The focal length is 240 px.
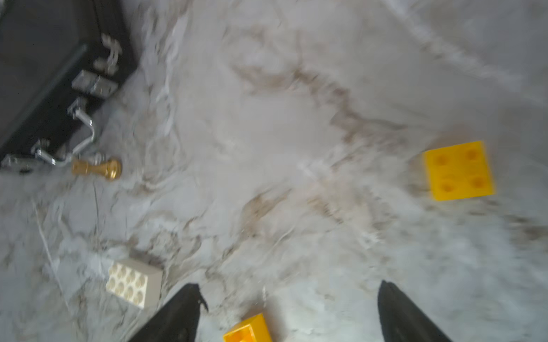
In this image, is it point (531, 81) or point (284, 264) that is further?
point (284, 264)

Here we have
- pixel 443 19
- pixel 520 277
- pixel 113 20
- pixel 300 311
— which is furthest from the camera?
pixel 113 20

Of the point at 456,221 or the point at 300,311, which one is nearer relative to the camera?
the point at 456,221

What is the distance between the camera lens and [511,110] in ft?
0.475

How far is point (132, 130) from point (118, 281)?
0.175m

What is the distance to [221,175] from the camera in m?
0.254

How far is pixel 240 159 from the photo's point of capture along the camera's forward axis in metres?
0.244

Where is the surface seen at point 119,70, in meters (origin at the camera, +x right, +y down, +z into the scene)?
(-0.196, -0.121, 0.313)

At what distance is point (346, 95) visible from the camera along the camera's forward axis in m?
0.197

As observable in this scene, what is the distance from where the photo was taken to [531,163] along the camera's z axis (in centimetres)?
13.9

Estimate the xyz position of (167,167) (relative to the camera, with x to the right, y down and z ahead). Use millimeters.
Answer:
(-126, -4, 292)

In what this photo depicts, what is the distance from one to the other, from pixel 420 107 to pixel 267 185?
142 millimetres

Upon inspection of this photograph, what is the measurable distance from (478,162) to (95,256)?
437mm

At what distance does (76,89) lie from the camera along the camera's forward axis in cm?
31.4

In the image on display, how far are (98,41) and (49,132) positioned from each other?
168mm

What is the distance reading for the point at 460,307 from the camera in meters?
0.154

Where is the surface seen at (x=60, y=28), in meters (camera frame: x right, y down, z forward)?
(-0.254, -0.160, 0.295)

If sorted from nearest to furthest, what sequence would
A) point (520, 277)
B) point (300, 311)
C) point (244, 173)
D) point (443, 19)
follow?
point (520, 277)
point (443, 19)
point (300, 311)
point (244, 173)

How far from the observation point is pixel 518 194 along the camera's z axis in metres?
0.142

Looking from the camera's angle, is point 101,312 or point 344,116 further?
point 101,312

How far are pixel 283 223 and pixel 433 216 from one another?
0.120 m

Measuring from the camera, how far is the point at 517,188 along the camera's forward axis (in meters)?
0.142

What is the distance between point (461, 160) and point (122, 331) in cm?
39.4
